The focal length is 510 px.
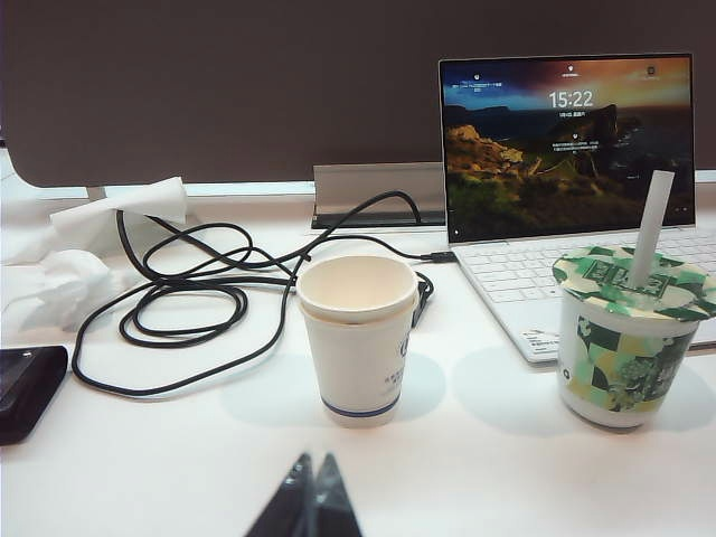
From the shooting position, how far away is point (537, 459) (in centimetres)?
30.2

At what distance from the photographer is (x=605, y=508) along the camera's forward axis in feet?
0.892

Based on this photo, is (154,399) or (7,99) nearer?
(154,399)

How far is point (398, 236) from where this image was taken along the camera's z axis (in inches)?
23.64

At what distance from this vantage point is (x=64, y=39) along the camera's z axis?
24.99 inches

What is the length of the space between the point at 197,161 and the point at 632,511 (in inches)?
25.41

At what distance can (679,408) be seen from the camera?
0.337 m

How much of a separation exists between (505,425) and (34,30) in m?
0.708

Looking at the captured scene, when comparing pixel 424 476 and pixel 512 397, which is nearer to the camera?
pixel 424 476

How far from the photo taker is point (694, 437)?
31.4 centimetres

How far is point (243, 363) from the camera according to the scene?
1.273ft

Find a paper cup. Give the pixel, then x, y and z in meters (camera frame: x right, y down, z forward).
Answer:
(359, 337), at (-0.004, 0.038, 0.283)

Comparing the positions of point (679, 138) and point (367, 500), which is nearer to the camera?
point (367, 500)

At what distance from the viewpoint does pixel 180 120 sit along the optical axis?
68.4 centimetres

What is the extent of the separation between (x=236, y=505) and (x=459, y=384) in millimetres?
168

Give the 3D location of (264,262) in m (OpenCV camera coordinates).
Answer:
(-0.106, -0.008, 0.521)

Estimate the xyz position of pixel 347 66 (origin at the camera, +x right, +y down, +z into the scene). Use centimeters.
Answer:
(-2.6, -26.3, 65.8)

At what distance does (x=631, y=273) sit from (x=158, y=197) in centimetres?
46.2
